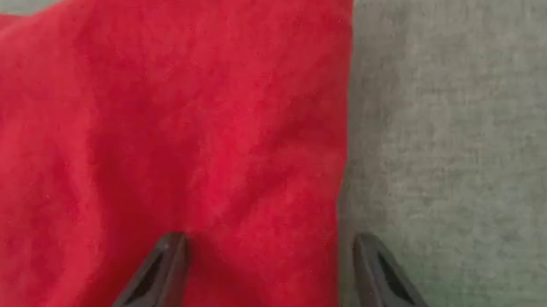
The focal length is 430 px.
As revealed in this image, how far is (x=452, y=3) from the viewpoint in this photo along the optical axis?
0.436 ft

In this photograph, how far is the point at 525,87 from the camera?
0.114m

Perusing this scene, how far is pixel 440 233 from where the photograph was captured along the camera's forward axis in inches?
4.22

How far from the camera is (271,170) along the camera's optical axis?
105 mm

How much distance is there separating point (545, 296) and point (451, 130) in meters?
0.046

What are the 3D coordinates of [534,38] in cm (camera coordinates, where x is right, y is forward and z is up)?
(7.0, 11.9, 3.1)

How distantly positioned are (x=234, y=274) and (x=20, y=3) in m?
0.210

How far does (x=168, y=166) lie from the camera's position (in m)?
0.116

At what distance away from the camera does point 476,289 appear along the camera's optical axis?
3.92 inches

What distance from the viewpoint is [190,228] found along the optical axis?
11.8cm

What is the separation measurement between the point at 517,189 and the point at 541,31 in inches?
1.80

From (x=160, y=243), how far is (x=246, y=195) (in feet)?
0.077

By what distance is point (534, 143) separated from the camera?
108 millimetres

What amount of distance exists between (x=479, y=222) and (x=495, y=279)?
0.014m

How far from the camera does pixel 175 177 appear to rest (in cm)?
11.8

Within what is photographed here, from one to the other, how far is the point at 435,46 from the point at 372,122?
2.9cm

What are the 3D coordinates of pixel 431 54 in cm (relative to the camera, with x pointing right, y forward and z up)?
(4.6, 12.8, 2.8)

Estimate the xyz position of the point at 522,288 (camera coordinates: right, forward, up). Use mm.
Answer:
(57, 96, -31)
